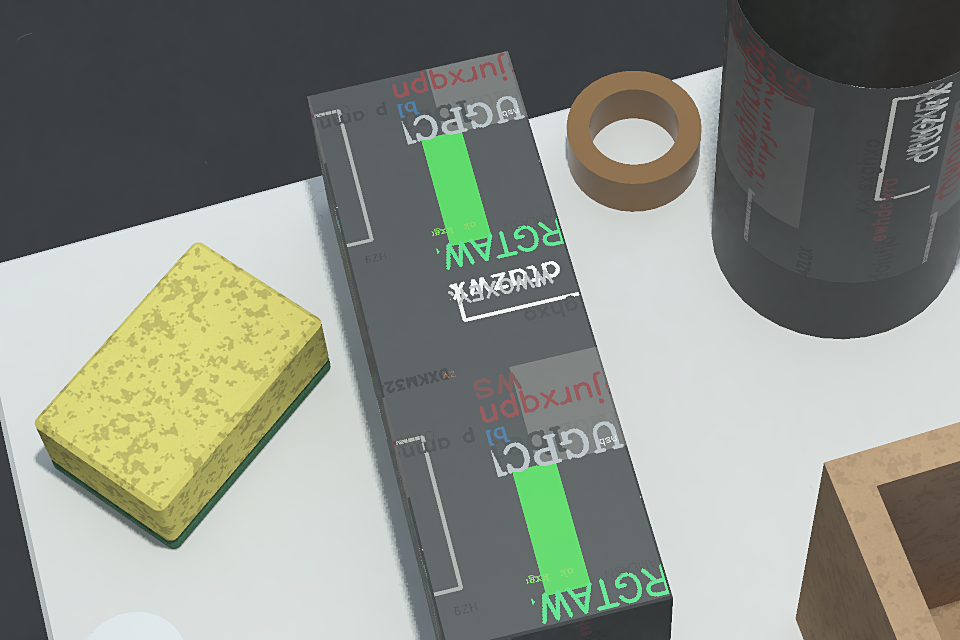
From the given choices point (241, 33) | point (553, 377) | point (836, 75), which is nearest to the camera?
point (836, 75)

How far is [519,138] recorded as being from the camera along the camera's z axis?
805 mm

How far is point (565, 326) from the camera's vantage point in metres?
0.770

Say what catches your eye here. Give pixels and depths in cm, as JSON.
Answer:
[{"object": "sponge", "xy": [185, 394], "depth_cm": 80.6}]

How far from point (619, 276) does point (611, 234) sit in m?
0.018

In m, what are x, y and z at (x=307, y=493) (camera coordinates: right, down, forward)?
(-0.059, 0.059, 0.824)

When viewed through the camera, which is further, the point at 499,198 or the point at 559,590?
the point at 499,198

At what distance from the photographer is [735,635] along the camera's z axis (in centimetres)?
79.3

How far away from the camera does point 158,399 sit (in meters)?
0.805

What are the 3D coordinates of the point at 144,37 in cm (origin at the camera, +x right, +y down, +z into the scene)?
(-23.9, -20.1, 172.6)

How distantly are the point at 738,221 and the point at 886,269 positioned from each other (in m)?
0.052

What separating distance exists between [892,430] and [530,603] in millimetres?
167

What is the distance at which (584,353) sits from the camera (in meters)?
0.765

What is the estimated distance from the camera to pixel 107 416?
2.635 ft

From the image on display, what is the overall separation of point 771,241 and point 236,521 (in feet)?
0.666

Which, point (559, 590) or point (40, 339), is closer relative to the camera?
point (559, 590)

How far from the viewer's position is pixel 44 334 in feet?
2.817

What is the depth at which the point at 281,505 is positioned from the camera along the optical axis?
823 millimetres
